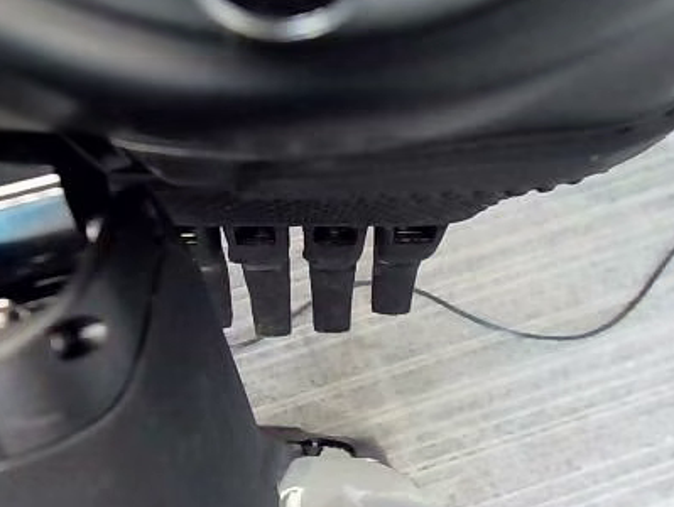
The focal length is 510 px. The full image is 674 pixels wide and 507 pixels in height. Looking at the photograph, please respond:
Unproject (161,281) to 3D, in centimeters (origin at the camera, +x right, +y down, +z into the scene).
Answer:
(-2.3, 0.4, 6.6)

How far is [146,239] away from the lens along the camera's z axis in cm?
6.5

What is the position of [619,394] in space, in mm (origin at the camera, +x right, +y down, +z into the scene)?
(322, 162, 600)

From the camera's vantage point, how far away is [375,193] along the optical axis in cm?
8.2

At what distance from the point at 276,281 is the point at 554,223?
574 mm

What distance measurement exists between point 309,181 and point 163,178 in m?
0.021

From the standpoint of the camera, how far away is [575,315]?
0.621 metres

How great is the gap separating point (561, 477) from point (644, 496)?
0.294 ft

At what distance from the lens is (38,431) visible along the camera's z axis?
0.052 m

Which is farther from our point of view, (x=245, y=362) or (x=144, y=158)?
(x=245, y=362)

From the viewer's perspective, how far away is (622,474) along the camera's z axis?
0.579 meters

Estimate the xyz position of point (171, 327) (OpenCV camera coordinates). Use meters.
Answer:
(-0.022, 0.010, 0.066)

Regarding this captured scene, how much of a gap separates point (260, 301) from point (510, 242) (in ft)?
1.761

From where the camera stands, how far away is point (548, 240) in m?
0.642

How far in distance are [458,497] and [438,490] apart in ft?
0.076

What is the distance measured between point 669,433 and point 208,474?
671 millimetres

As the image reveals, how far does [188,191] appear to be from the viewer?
0.081 m

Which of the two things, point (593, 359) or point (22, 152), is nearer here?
point (22, 152)

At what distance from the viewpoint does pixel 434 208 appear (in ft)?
0.306

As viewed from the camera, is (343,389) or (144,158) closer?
(144,158)

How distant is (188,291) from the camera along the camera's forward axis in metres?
0.072
